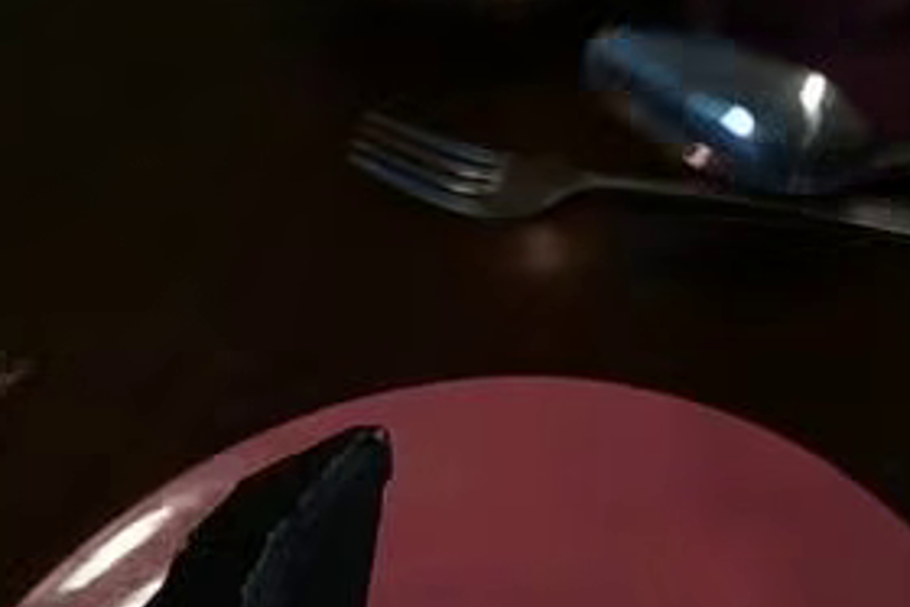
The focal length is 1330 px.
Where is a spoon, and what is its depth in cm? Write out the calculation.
Pixel: (765, 121)
Edge pixels: (783, 193), (822, 76)
Apparent size = √((822 - 783)² + (193 - 76)²) = 123 px
Actual size ≈ 2.6 cm
Depth = focal length × actual size / apparent size = 1330 × 2.6 / 123 = 28.1 cm
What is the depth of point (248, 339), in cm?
32.1
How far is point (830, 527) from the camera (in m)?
0.251
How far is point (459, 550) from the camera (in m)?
0.266
